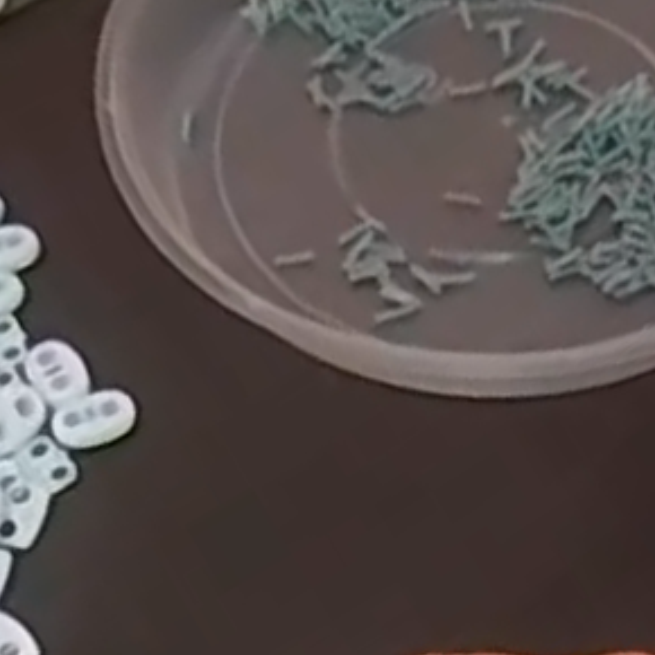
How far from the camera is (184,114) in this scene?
49.2cm

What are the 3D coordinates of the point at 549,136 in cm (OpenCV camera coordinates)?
(7.0, -6.0, 47.2)

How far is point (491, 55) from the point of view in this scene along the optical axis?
1.622 feet

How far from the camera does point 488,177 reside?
465 millimetres

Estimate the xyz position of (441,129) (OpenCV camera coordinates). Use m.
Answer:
(0.037, -0.062, 0.480)

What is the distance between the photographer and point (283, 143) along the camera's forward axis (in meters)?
0.486

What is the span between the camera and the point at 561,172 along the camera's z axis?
46.1 cm

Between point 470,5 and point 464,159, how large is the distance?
0.069 m

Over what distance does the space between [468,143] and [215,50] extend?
3.64 inches

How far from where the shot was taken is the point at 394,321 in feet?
1.426

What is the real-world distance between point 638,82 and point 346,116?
0.093 m

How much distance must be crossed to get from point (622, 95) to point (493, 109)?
41 mm

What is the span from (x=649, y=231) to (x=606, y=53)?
76 millimetres

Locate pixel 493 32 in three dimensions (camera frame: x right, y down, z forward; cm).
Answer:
(5.5, -9.6, 50.1)

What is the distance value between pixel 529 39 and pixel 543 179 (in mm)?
61

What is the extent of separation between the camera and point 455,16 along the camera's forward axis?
0.509 metres

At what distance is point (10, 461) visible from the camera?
41.9 centimetres

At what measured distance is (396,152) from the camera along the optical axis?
18.80 inches
